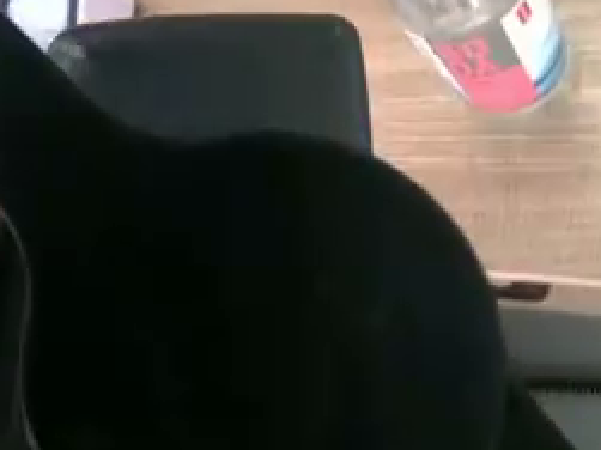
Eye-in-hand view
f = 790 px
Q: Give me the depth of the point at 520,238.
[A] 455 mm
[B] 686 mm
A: [A] 455 mm
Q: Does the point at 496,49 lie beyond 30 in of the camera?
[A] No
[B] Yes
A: [A] No
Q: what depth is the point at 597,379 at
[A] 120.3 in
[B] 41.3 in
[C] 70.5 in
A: [B] 41.3 in
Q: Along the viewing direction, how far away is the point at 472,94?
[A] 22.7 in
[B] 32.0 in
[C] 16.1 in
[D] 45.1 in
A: [C] 16.1 in
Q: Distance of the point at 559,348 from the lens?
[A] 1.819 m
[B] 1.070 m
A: [B] 1.070 m
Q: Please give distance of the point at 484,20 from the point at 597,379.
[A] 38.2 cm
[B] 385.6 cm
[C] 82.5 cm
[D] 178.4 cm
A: [C] 82.5 cm
